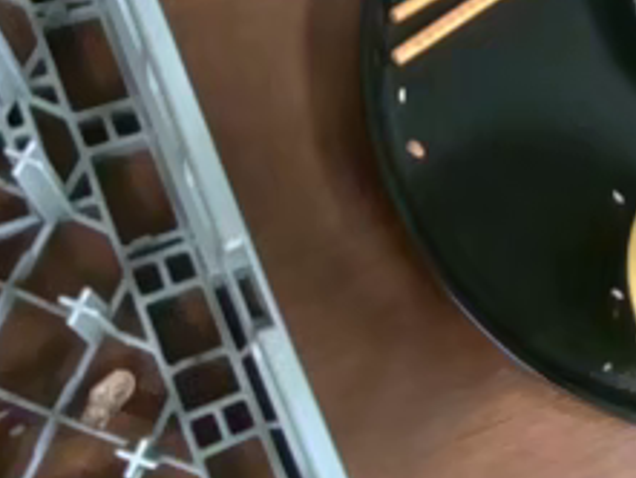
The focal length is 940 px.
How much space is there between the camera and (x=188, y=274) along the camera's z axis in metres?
0.418

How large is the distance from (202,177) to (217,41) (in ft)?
0.450

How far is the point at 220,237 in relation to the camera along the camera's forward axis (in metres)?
0.337

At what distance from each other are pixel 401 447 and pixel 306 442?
11.5 cm

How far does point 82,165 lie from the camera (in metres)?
0.415

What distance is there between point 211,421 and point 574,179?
0.206m

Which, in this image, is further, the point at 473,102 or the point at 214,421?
the point at 473,102

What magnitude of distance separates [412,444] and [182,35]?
216 millimetres

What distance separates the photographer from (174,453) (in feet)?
1.333

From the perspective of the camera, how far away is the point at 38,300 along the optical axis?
40.2cm

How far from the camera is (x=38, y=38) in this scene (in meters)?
0.426

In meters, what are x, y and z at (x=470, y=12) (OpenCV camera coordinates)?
(0.077, -0.114, 0.464)

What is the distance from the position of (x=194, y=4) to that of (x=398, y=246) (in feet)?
0.488

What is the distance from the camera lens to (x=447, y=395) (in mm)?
432

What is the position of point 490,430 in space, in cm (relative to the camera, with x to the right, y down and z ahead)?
(8.0, 8.9, 43.1)

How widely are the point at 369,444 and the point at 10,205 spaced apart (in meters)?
0.182

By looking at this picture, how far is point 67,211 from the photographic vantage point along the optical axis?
404 millimetres

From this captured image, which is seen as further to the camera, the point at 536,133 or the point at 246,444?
the point at 536,133

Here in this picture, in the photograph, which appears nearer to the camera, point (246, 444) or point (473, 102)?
point (246, 444)

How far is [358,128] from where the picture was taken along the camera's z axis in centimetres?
45.1

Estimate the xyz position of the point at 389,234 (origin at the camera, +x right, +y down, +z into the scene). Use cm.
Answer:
(3.5, -0.2, 44.3)
